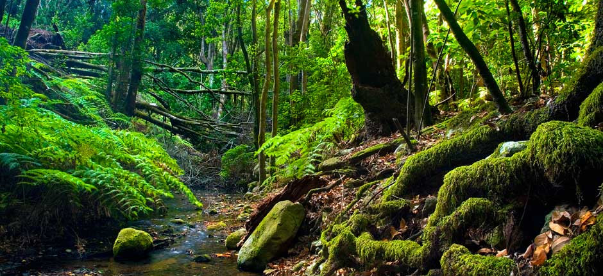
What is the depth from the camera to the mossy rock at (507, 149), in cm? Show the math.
Edge pixels: (486, 158), (528, 141)
True size parallel to the image plane ≈ 38.0 cm
Size in the image = √((528 − 486)² + (158 − 141)²) = 45 px
Focal length ≈ 370 px
Depth = focal length × true size ÷ size in the image = 370 × 38.0 ÷ 45 = 312.4 cm
